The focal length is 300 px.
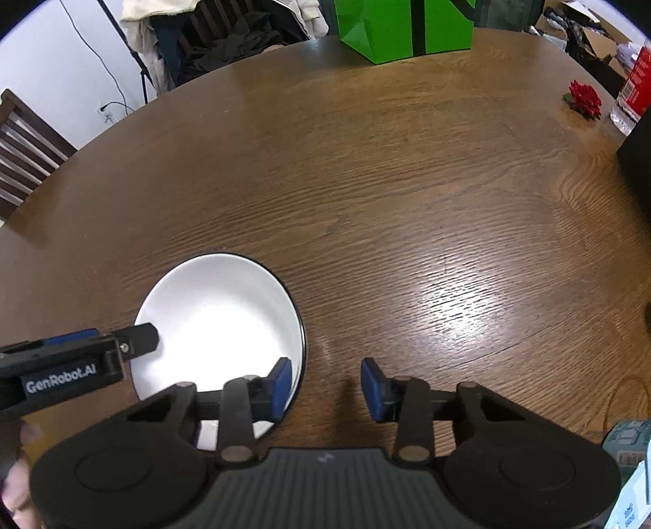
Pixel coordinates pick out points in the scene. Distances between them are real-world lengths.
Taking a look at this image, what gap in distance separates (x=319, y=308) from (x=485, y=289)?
4.97 inches

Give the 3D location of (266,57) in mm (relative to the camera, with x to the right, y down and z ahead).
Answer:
(-94, -354, 344)

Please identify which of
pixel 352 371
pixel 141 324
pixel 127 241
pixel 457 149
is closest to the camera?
pixel 141 324

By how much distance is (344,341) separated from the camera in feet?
0.686

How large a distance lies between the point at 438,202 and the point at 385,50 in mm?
241

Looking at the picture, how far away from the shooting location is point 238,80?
13.04 inches

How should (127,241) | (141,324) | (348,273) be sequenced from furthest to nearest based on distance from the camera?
(127,241), (348,273), (141,324)

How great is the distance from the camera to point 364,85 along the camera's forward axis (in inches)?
11.41

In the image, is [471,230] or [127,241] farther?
[127,241]

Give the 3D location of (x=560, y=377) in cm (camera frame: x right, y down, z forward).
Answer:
(17.9, 6.6, 17.5)

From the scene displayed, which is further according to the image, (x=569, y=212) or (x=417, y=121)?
(x=417, y=121)

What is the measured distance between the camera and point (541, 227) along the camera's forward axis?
0.695 feet

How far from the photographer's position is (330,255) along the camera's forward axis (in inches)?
9.04

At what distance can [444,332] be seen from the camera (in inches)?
7.93

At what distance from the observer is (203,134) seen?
300 millimetres

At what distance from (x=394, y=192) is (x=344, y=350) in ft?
0.444

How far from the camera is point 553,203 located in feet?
0.711

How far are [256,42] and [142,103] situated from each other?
0.864 meters

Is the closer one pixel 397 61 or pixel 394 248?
pixel 394 248

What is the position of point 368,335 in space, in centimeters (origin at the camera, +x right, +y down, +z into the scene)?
(2.8, 3.0, 20.8)

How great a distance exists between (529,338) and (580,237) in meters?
0.120

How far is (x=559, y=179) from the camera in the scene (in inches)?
8.78

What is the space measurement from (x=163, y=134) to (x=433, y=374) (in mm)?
414
